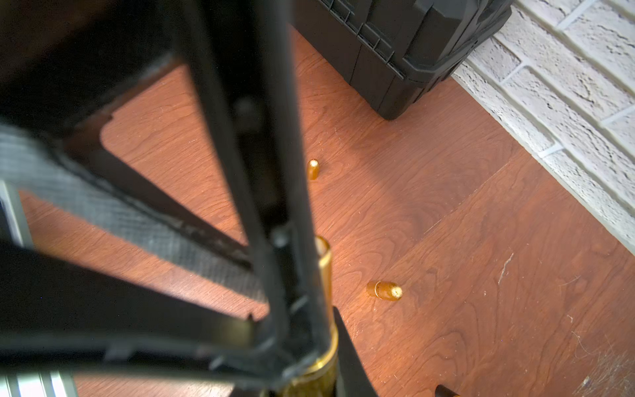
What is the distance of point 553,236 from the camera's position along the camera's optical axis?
1.124 feet

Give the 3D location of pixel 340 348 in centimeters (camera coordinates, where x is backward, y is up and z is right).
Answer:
(-7.1, -4.6, 1.1)

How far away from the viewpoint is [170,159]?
340 mm

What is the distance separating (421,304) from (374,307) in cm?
6.5

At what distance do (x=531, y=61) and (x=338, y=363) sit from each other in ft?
1.683

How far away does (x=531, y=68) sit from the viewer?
35.9cm

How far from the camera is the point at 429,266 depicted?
317mm

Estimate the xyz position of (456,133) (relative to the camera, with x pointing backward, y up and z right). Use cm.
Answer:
(-39.0, 10.1, 26.2)

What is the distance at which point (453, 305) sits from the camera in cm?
30.2

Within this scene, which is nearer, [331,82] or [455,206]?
[455,206]

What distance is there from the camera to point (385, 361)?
27.7 centimetres

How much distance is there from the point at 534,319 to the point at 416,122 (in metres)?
0.314

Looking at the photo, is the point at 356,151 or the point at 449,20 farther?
the point at 356,151

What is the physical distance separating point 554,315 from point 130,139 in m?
0.661

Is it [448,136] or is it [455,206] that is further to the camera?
[448,136]

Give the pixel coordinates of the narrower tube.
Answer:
(325, 272)

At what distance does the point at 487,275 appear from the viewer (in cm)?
31.8

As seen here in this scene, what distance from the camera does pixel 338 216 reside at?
33.0 cm
